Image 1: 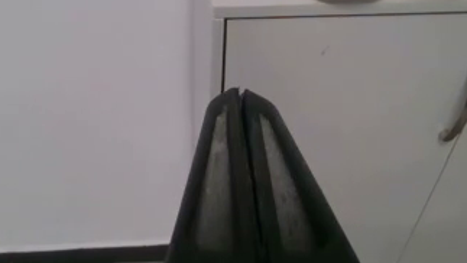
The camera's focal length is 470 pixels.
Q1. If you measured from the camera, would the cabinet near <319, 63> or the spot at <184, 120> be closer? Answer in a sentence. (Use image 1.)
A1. I'd say the cabinet near <319, 63>.

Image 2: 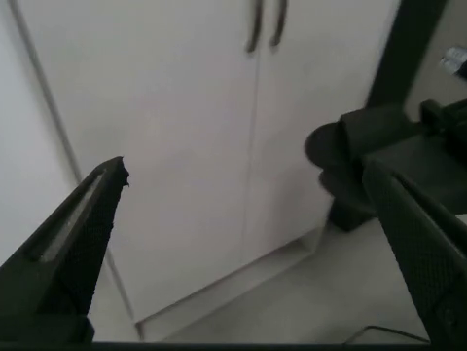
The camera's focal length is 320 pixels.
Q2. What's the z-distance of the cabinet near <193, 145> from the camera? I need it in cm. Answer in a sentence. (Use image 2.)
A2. It's about 43.9 cm away.

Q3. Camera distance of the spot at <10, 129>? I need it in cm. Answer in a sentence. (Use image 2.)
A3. It's 54.3 cm away.

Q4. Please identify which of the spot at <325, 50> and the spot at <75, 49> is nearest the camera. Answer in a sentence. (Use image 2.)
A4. The spot at <75, 49> sits closer.

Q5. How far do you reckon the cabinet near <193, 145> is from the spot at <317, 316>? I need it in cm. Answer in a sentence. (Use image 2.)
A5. That's roughly 63.2 cm.

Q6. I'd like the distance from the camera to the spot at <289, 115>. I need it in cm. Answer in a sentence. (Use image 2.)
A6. I'd say 52.7 cm.

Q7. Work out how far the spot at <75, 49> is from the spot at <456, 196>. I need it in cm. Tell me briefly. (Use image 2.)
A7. approx 36.2 cm

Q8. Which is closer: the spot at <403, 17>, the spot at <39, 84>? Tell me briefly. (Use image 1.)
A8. The spot at <403, 17>, by the look of it.

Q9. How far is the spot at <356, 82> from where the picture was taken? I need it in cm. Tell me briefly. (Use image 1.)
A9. Depth: 45.2 cm.

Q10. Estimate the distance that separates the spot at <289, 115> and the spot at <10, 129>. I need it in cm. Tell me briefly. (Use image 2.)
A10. About 48.8 cm.

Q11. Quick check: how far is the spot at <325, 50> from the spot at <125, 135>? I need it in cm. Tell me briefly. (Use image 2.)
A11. Around 33.3 cm, point to point.

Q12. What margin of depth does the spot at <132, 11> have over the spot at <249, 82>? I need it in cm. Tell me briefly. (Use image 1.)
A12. Around 25.5 cm deeper.

